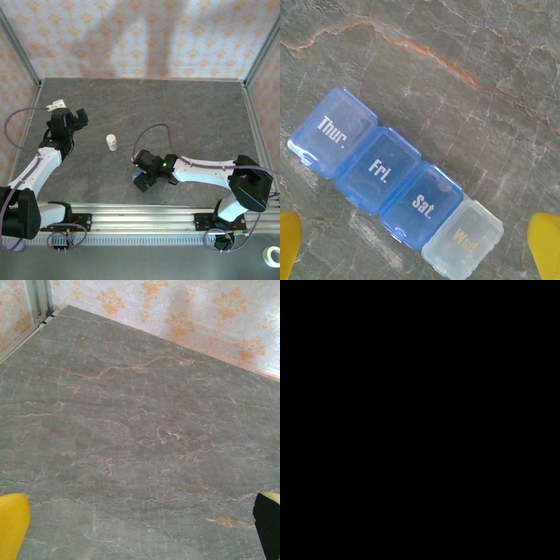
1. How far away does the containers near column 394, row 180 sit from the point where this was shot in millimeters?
115 millimetres.
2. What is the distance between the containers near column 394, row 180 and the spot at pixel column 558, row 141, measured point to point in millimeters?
105 millimetres.
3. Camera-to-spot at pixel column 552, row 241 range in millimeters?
80 millimetres.
